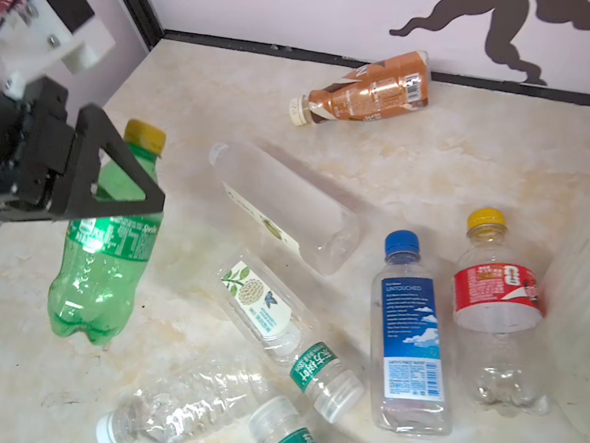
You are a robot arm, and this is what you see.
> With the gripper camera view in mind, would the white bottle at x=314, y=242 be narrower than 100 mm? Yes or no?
yes
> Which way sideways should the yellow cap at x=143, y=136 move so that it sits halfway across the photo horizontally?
right
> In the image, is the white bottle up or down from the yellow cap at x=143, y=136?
down
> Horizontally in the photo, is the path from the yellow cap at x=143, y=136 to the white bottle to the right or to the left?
right
